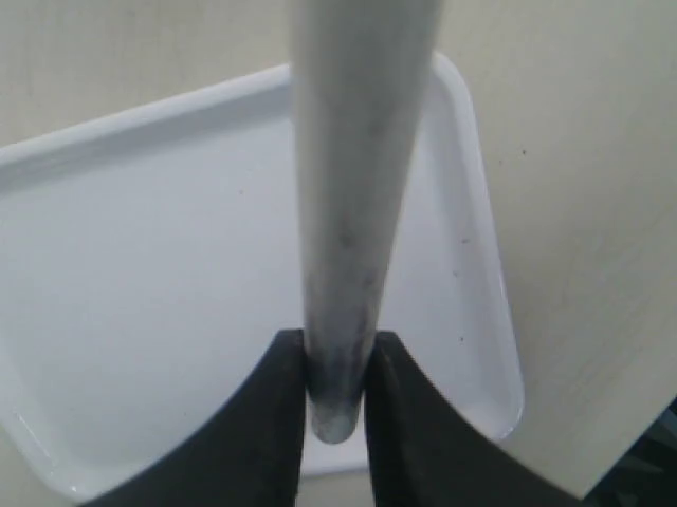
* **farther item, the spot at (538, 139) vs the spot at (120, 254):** The spot at (120, 254).
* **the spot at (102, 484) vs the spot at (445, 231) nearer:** The spot at (445, 231).
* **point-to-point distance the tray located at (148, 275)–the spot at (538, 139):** 6.9 inches.
